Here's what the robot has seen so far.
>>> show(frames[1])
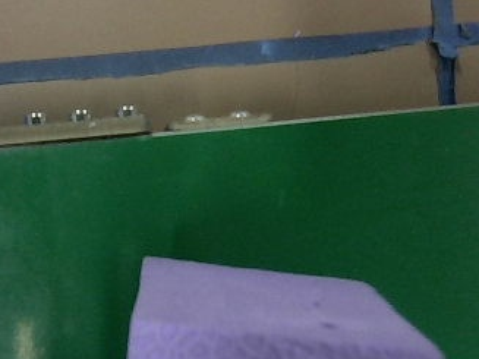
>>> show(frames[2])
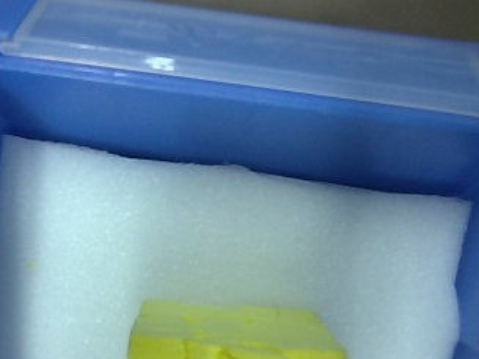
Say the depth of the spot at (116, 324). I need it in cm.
23.9 cm
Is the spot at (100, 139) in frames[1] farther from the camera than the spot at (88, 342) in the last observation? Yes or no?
no
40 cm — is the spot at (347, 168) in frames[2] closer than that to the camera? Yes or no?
yes
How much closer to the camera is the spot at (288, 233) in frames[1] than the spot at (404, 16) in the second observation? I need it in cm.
6.8 cm
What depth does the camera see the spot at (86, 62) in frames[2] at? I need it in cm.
20.7 cm
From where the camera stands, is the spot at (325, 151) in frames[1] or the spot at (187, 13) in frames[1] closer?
the spot at (325, 151) in frames[1]
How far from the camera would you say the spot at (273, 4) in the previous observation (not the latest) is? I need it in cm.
28.6 cm
